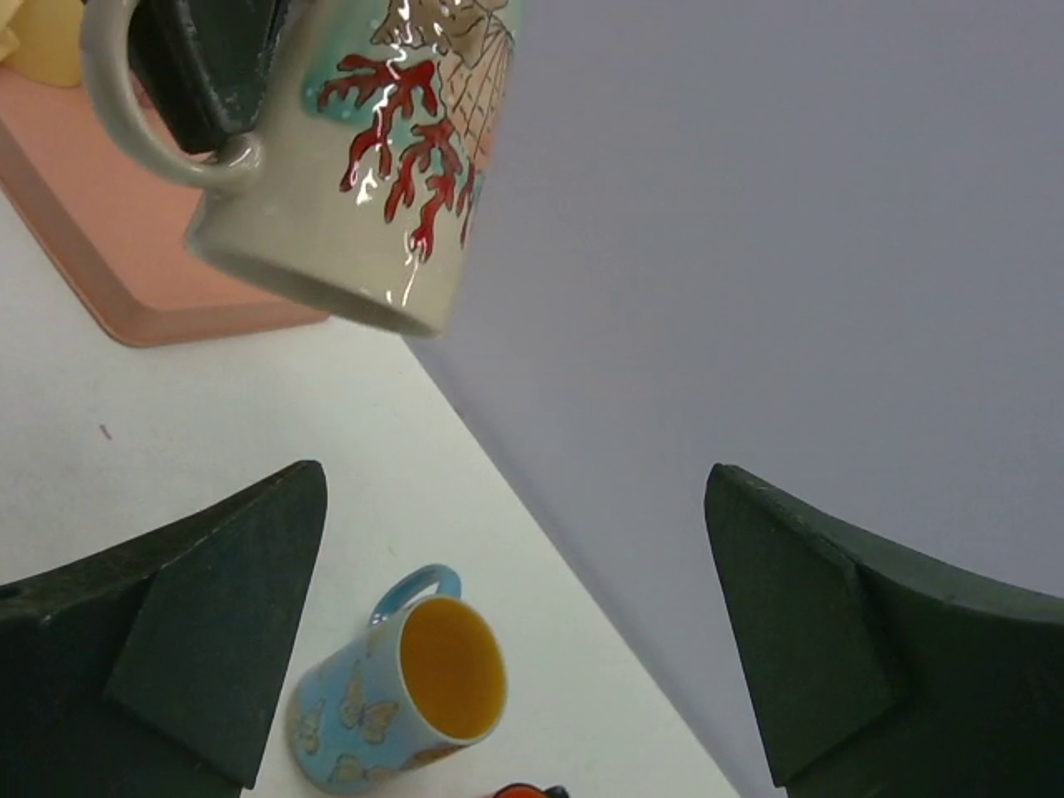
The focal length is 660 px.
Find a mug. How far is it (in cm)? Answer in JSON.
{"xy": [368, 719], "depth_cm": 35.0}
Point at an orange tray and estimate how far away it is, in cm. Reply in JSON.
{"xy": [108, 223], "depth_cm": 50.4}
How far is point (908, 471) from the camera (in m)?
0.573
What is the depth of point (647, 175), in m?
0.608
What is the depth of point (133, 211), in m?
0.530
